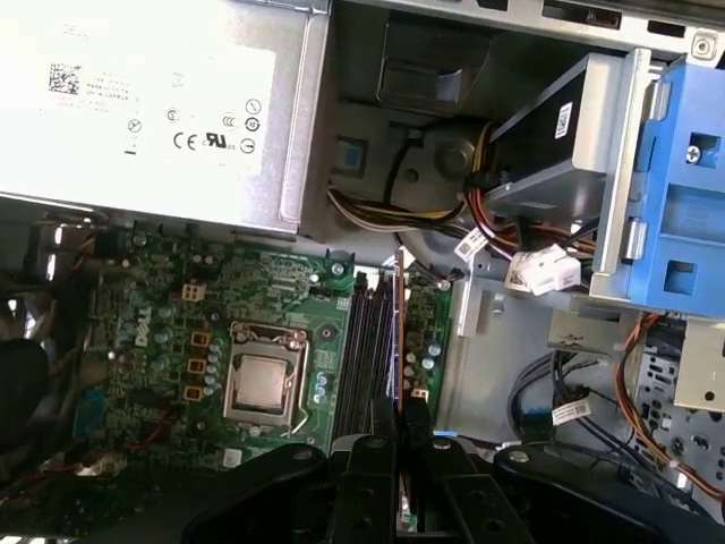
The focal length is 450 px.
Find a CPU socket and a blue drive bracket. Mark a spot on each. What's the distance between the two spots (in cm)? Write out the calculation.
CPU socket: at (267, 368), depth ≈ 29.8 cm
Blue drive bracket: at (677, 274), depth ≈ 15.3 cm
Difference across the image ≈ 18.3 cm
Depth difference = 29.8 − 15.3 = 14.5 cm
Straight-line distance = √(difference across the image² + depth difference²) = √(18.3² + 14.5²) = 23.3 cm
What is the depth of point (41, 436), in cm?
22.4
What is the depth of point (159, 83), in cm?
15.2
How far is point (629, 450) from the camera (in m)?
0.284
